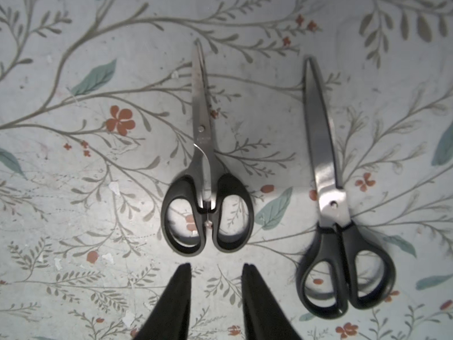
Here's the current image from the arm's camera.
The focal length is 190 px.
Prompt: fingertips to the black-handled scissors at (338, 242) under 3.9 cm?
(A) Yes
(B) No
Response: B

